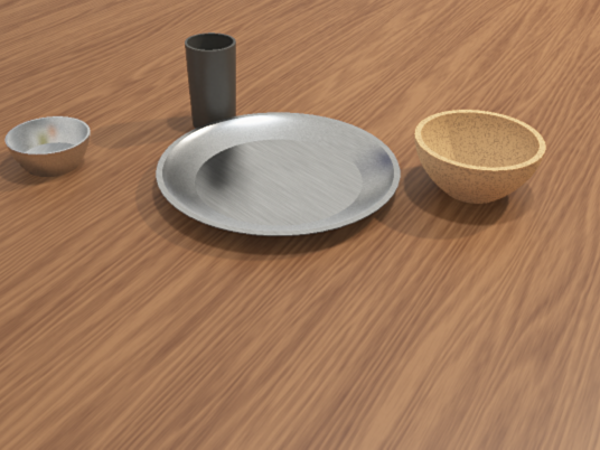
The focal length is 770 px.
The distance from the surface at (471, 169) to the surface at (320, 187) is 12.4 cm.
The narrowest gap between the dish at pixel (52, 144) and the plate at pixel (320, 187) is 6.3 cm.
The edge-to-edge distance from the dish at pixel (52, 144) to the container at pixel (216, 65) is 9.7 cm.
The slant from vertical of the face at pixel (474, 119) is 9°.
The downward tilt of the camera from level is 34°.
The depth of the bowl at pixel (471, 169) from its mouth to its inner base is 4.4 cm.
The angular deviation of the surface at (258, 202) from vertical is 90°.
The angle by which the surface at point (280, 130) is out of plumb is 67°.
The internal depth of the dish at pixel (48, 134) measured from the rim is 2.1 cm.
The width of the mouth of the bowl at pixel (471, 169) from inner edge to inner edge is 9.3 cm.
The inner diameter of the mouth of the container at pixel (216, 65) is 4.1 cm.
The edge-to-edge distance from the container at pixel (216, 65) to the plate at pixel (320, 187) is 0.6 cm.
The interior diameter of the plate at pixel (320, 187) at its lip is 18.6 cm.
